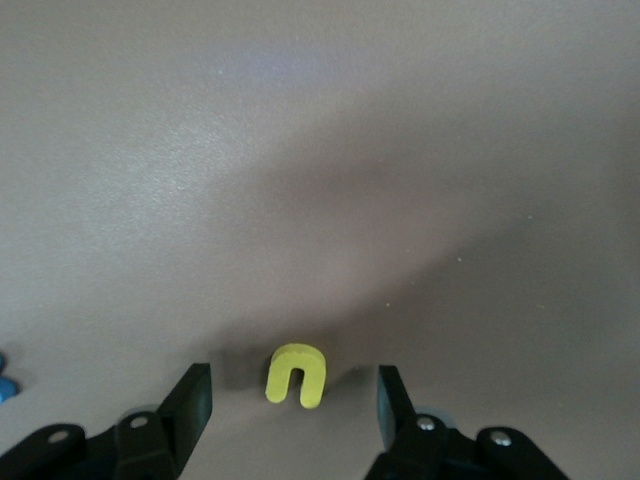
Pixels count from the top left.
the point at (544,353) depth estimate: 17 centimetres.
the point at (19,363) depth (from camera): 17 centimetres.
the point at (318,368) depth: 16 centimetres.
